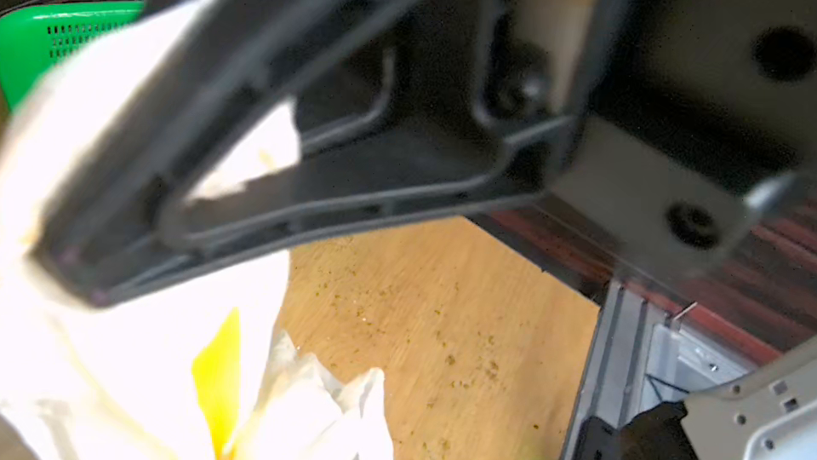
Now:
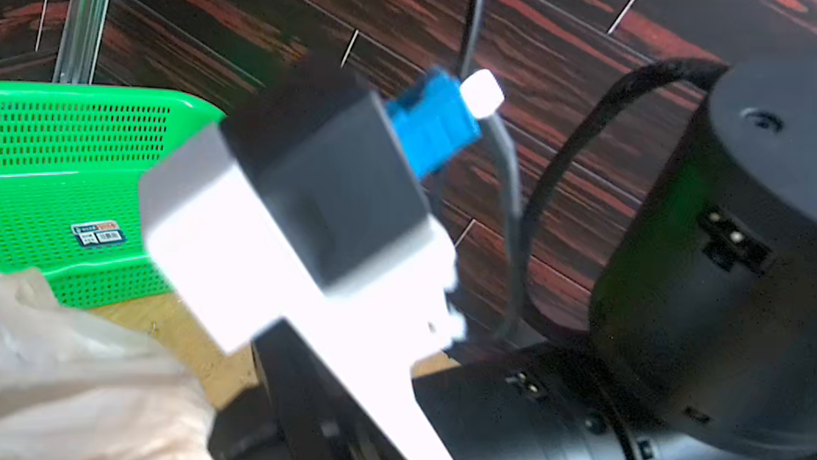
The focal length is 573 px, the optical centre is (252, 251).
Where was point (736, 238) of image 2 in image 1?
moved
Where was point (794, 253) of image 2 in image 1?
moved
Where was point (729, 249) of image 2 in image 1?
moved
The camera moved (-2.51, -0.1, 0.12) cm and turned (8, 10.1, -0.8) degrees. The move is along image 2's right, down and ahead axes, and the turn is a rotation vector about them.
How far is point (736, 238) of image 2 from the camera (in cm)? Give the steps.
Same point in image 1: it moved, so can't triangulate
Depth ~ 10.8 cm
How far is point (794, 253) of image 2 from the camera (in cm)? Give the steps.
Same point in image 1: it moved, so can't triangulate
Depth ~ 9.9 cm
